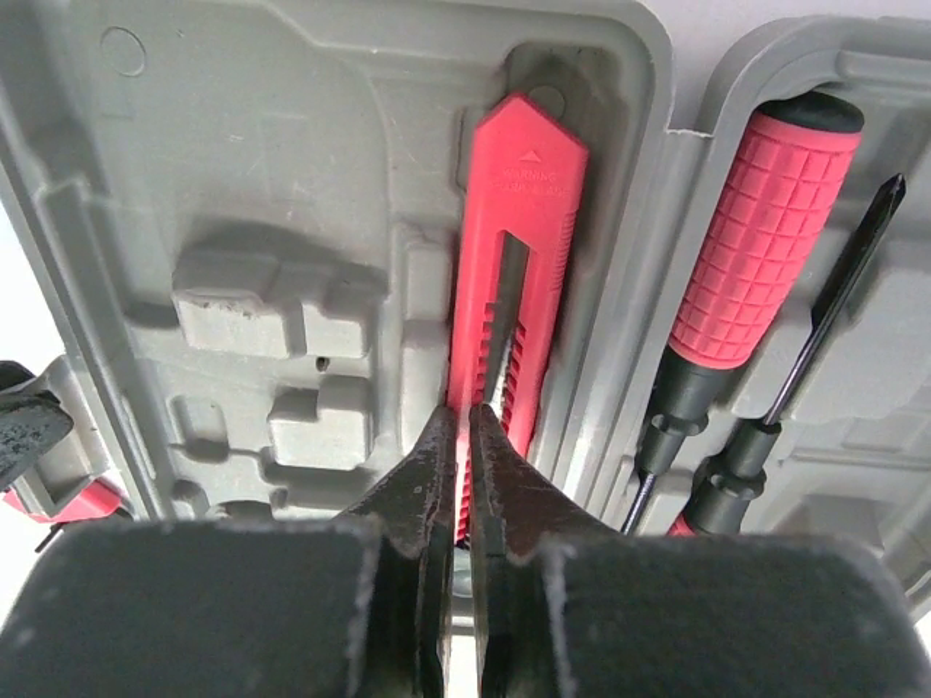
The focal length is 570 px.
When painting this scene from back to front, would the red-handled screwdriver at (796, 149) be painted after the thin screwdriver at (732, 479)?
Yes.
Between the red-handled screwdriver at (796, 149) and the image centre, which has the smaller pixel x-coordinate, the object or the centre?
The centre.
